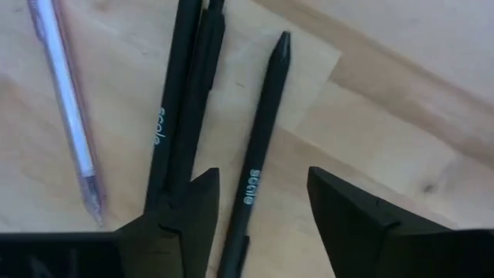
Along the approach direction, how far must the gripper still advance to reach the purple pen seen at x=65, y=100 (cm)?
2.1
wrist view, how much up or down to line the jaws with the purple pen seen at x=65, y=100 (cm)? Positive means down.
-3.1
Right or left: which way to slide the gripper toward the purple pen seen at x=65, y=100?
left
